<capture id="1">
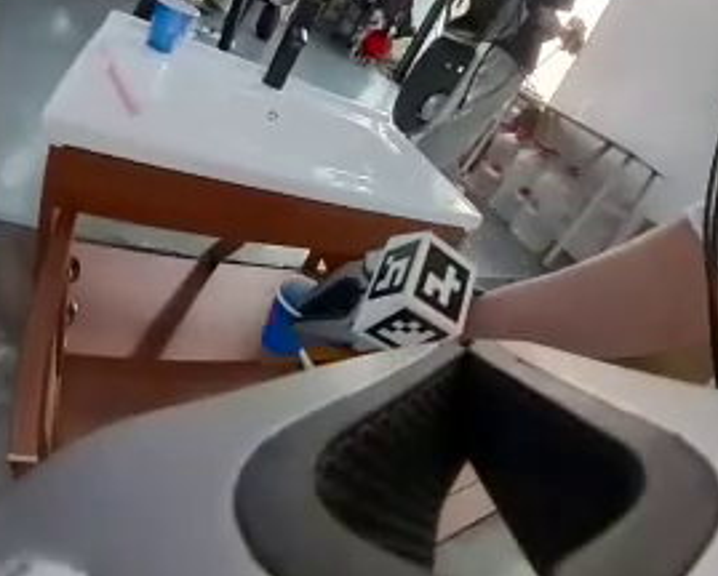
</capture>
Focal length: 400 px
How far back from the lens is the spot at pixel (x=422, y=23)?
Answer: roughly 3.95 meters
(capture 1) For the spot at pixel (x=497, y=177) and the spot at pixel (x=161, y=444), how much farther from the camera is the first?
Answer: roughly 2.29 meters
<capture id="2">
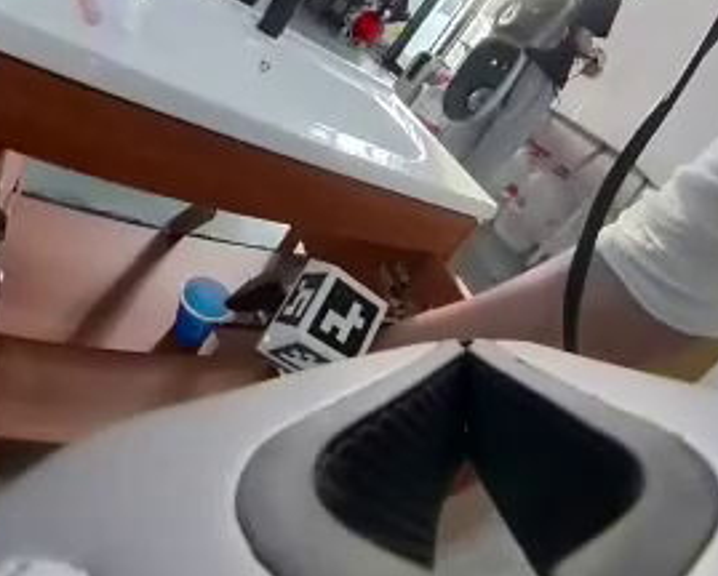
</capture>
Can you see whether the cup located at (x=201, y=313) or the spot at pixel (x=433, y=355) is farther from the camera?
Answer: the cup located at (x=201, y=313)
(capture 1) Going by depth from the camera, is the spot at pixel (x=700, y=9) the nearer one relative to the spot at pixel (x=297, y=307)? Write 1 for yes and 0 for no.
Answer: 0
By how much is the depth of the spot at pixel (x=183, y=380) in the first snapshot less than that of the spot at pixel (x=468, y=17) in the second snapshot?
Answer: 2.80 meters
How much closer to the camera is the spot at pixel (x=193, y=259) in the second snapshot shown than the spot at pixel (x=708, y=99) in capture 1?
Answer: 0.92 meters
